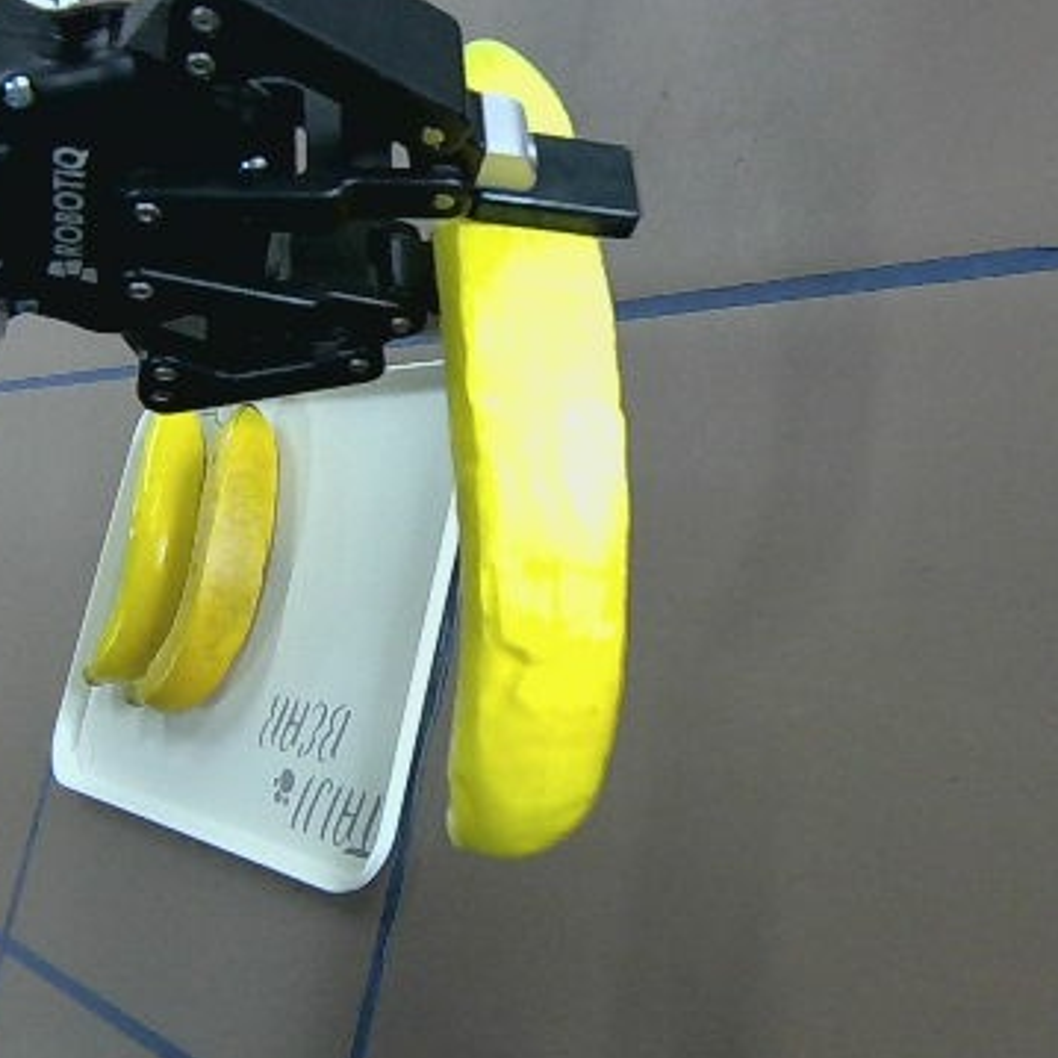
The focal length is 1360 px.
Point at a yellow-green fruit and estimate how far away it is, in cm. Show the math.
Position in the image: (213, 623)
Edge pixels: (173, 708), (271, 427)
Span in pixels = √((271 − 173)² + (708 − 427)²) = 298 px
Actual span ≈ 17.3 cm
Depth = focal length × actual span ÷ span in pixels = 1360 × 17.3 ÷ 298 = 79.0 cm
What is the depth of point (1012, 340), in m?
0.480
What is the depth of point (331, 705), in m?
0.708
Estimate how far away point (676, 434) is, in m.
0.586
